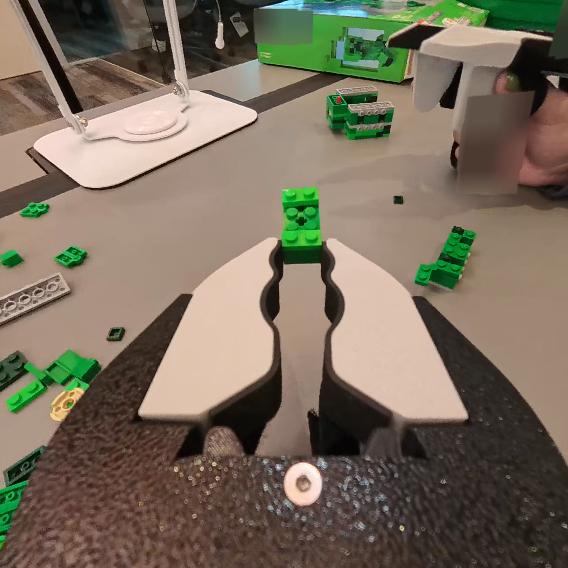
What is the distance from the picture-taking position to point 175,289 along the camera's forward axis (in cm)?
22.1

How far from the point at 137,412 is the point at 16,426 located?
15.3 centimetres

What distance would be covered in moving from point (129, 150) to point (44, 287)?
0.629 ft

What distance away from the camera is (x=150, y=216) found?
0.276m

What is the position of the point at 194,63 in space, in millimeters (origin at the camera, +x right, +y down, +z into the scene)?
(-762, -1911, 2636)

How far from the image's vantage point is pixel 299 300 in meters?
0.209

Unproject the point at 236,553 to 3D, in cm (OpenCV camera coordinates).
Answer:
(-0.6, 3.6, 4.5)

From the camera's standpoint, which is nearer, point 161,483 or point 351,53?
point 161,483

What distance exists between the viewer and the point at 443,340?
7.9 centimetres

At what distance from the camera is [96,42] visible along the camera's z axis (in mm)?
3073

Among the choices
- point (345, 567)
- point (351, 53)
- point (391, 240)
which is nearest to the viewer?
point (345, 567)

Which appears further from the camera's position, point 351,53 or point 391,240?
point 351,53

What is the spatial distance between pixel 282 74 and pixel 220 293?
0.540 m

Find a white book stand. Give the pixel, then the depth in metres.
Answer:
[151, 137], 0.354 metres

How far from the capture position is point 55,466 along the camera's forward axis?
59 mm

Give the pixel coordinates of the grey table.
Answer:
(534,336)

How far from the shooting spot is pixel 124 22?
2.899 metres

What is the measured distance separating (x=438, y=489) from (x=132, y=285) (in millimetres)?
220

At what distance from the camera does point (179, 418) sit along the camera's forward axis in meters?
0.066
